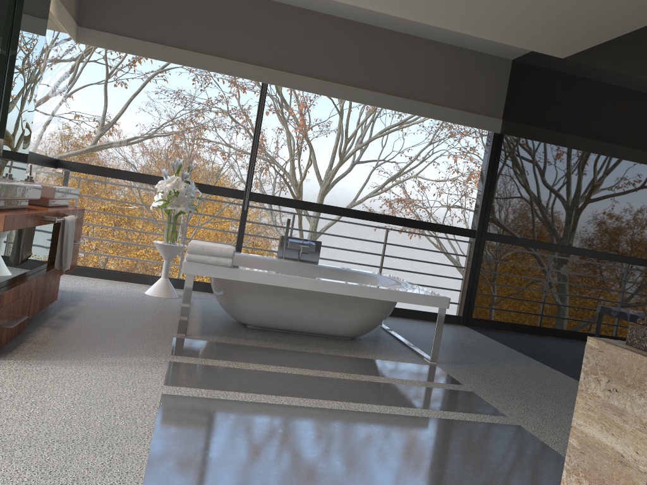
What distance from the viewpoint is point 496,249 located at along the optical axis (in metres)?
5.89

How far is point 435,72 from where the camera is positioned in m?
6.00

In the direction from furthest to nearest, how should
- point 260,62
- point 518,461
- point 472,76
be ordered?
point 472,76 > point 260,62 > point 518,461

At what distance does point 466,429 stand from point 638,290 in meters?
1.96

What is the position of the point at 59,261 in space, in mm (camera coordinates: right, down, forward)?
(-1696, 160, 3594)

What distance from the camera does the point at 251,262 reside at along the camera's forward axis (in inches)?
196

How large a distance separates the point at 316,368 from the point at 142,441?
155 cm

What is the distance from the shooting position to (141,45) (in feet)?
17.6

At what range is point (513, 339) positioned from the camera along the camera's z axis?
5.35 meters

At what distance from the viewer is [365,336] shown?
4.76 m

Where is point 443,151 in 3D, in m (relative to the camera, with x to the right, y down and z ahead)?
(1.77, -1.26, 8.22)

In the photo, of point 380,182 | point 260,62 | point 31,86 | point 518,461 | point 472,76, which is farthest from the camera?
point 380,182

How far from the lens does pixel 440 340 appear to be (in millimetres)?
4178

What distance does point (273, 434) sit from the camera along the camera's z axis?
2373mm

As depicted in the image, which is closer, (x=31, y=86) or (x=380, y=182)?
(x=31, y=86)

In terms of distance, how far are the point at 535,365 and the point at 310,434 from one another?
9.73 ft

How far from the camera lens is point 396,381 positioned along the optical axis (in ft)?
11.6

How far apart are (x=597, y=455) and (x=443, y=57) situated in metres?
5.04

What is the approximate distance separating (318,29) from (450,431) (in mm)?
4312

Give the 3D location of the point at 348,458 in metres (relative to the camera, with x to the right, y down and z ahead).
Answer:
(0.10, 0.89, 2.26)

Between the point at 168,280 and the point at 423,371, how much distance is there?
2516mm

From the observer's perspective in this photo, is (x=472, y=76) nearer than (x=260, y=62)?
No
